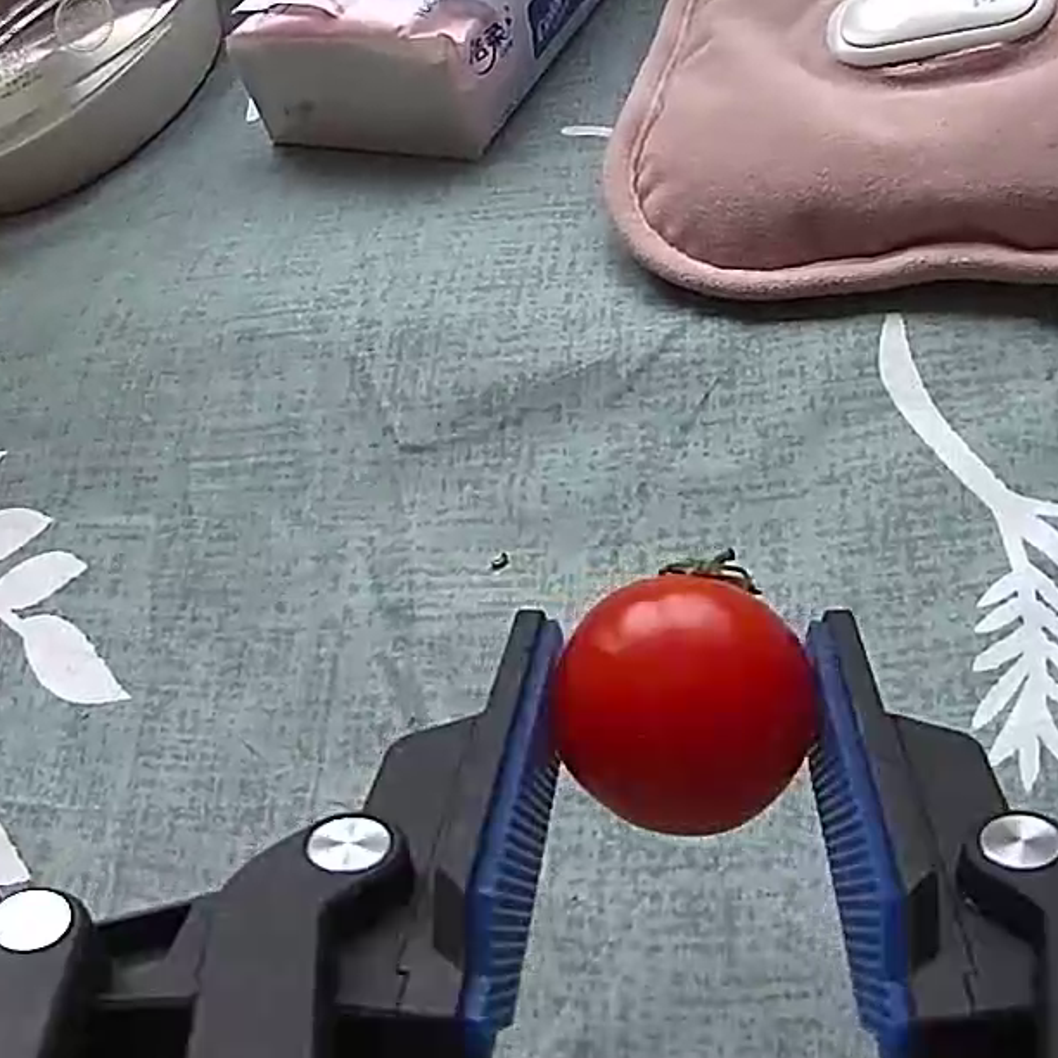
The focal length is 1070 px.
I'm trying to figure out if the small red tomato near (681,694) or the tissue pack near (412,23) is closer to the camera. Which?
small red tomato
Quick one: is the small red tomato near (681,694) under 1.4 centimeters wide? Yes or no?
No.
